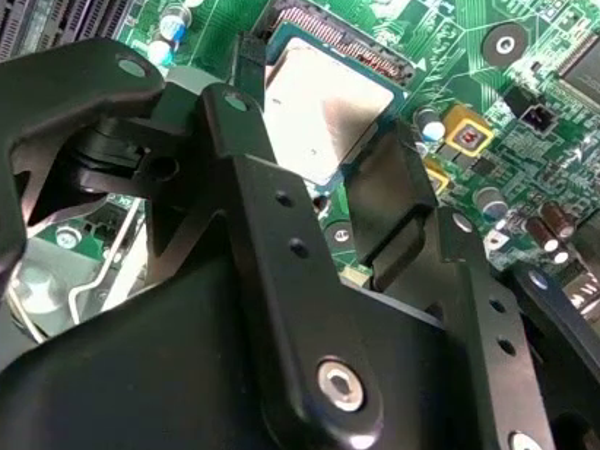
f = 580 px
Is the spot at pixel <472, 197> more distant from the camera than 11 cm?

Yes

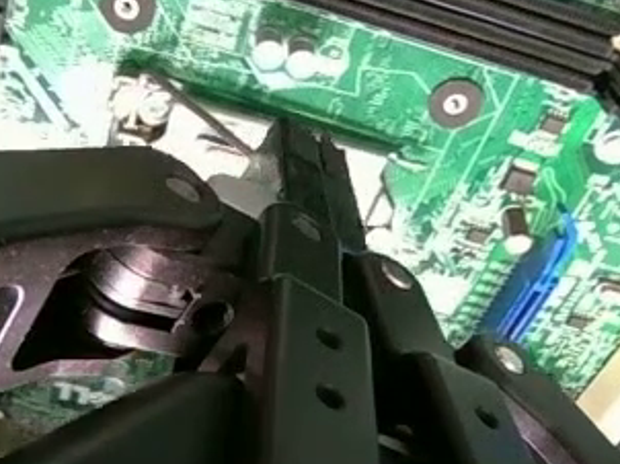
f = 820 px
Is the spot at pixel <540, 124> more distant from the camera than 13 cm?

Yes

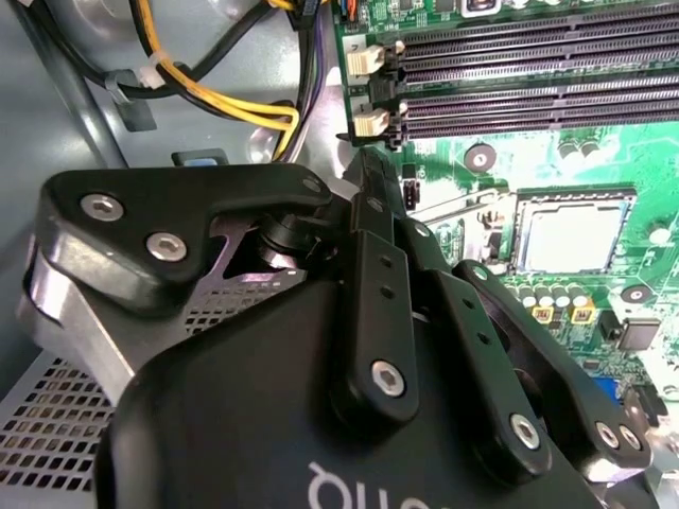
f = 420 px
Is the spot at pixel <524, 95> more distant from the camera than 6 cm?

Yes

